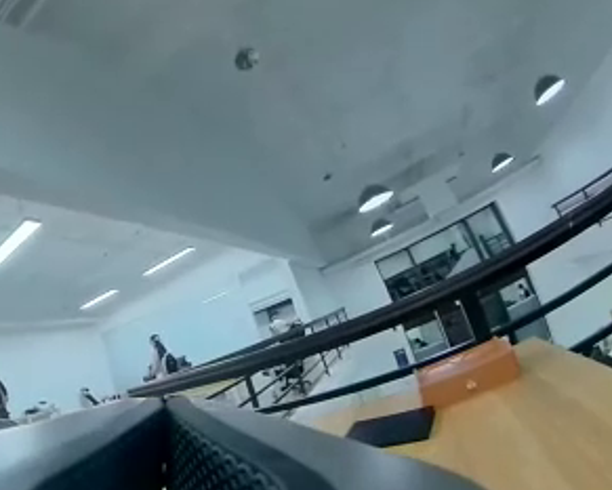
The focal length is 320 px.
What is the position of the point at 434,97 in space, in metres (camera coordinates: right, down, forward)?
(2.203, -2.312, 5.212)

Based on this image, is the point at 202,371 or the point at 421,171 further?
the point at 421,171

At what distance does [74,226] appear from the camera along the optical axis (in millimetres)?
3844

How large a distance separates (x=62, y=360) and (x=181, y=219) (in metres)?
5.419

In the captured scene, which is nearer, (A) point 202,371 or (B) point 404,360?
(A) point 202,371

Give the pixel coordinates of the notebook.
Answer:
(392, 432)

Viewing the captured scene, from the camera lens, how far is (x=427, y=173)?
7108mm

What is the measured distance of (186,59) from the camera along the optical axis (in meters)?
2.610

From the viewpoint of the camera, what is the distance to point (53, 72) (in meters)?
1.550

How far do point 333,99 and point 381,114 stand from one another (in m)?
1.135

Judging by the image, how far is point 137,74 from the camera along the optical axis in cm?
244.0

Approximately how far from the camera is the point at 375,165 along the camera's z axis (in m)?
6.396

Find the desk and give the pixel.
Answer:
[592, 457]

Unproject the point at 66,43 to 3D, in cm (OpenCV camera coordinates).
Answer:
(-173.2, -167.3, 175.8)

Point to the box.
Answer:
(465, 377)

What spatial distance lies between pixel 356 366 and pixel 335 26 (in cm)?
512.4

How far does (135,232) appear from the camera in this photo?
186.84 inches

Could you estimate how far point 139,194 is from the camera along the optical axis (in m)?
2.055

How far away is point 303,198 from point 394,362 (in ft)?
13.371

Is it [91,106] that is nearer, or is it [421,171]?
[91,106]
